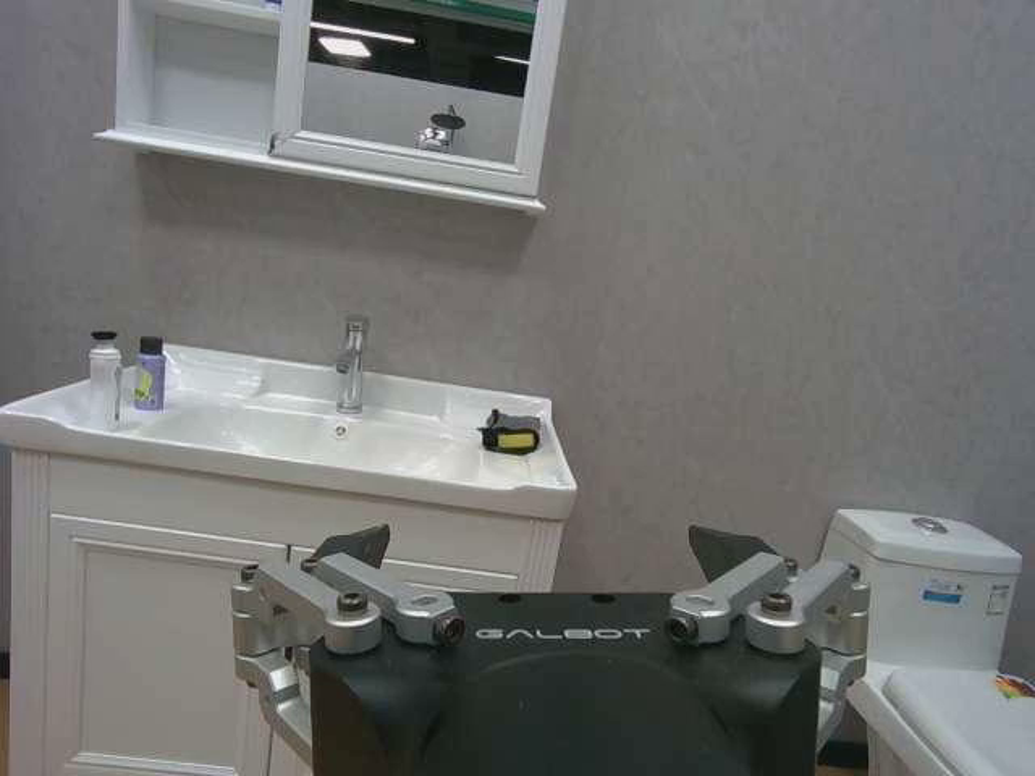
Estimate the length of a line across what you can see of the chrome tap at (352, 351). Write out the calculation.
True span ≈ 19.5 cm
Edge pixels: (347, 413), (355, 316)
Span in pixels = √((355 - 347)² + (413 - 316)²) = 97 px
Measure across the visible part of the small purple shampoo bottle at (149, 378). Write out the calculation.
True span ≈ 12.6 cm
Edge pixels: (149, 410), (151, 337)
Span in pixels = √((151 - 149)² + (410 - 337)²) = 73 px
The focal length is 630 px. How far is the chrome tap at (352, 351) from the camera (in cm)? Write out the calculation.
Distance from the camera = focal length · true span / span in pixels = 630 · 19.5 / 97 = 126.6 cm
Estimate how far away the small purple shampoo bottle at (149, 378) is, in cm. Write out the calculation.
Distance from the camera = focal length · true span / span in pixels = 630 · 12.6 / 73 = 108.7 cm
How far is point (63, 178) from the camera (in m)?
1.212
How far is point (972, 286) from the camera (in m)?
1.324
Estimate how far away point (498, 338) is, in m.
1.311
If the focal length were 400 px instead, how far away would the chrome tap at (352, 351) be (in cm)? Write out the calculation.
Distance from the camera = focal length · true span / span in pixels = 400 · 19.5 / 97 = 80.4 cm
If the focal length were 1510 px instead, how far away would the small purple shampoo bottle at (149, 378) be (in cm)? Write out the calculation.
Distance from the camera = focal length · true span / span in pixels = 1510 · 12.6 / 73 = 260.6 cm
